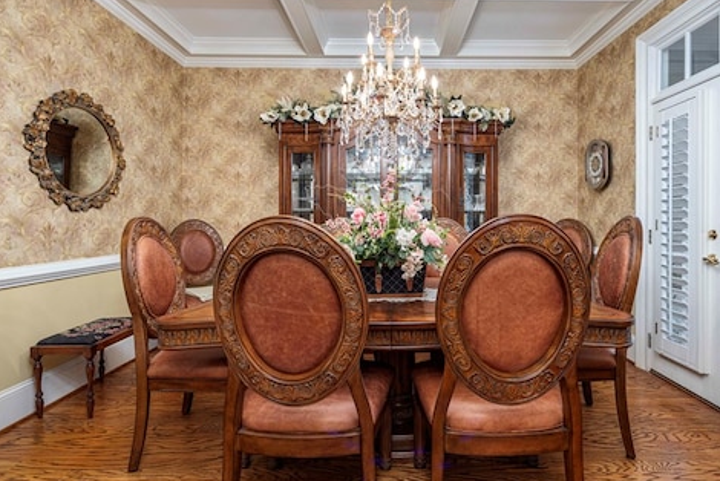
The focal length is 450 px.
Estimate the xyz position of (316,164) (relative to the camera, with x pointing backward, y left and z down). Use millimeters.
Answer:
(-4082, 379, -691)

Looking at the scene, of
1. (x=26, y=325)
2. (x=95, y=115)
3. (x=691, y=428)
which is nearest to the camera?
(x=691, y=428)

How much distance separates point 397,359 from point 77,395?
216 centimetres

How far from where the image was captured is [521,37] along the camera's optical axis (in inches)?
155

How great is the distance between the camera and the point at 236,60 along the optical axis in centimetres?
440

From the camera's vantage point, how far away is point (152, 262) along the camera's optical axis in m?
2.11

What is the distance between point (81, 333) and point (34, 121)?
4.03 ft

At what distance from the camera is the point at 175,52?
13.9ft

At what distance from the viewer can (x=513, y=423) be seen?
143 cm

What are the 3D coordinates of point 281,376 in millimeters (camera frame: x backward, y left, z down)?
(-1455, 237, 417)

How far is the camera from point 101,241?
11.1ft

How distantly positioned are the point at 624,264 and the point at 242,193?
3.53 meters

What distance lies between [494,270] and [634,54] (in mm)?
2895

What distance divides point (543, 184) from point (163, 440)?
12.2 ft

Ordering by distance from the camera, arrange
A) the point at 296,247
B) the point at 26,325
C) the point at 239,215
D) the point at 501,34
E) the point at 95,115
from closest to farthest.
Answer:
the point at 296,247
the point at 26,325
the point at 95,115
the point at 501,34
the point at 239,215

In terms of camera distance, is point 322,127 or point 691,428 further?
point 322,127

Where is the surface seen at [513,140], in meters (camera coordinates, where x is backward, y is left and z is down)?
(-4.29, -1.53, -1.00)

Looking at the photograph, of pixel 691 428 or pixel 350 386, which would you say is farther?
pixel 691 428

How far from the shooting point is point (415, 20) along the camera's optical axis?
143 inches

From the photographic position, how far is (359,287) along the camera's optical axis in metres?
1.34

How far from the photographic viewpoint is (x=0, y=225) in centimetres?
251

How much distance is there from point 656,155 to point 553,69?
5.53 ft

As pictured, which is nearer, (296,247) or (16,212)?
(296,247)
